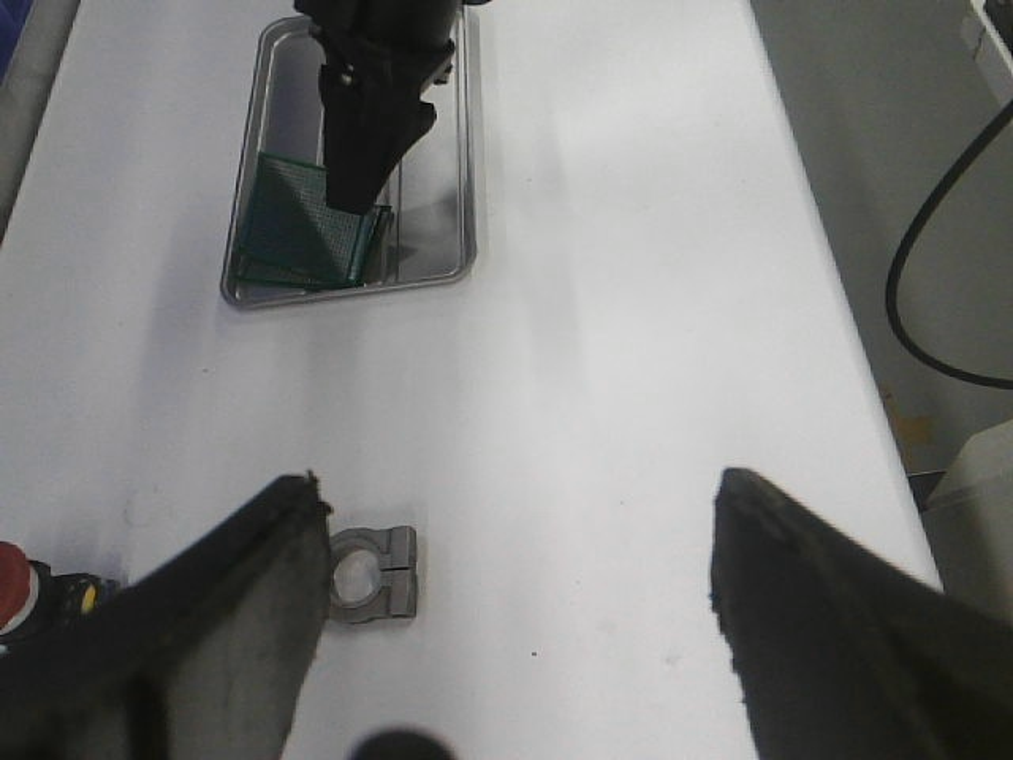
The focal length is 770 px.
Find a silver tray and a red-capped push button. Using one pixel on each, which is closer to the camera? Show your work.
Silver tray: pixel (428, 249), depth ≈ 43.5 cm
Red-capped push button: pixel (16, 570), depth ≈ 30.2 cm
Comparison: 30.2 < 43.5
Closer to the camera: red-capped push button
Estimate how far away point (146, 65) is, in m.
0.56
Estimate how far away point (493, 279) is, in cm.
42.0
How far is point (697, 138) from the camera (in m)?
0.44
